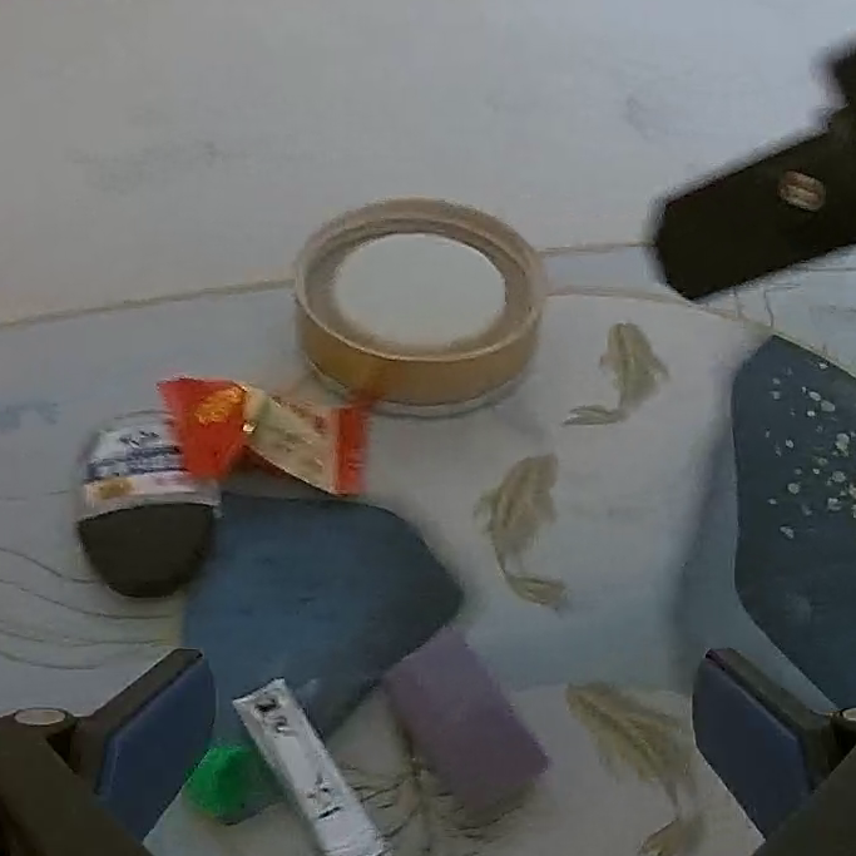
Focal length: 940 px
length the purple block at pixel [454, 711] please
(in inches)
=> 1.6 inches
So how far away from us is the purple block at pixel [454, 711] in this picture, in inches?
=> 8.0 inches
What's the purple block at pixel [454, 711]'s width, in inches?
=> 0.9 inches
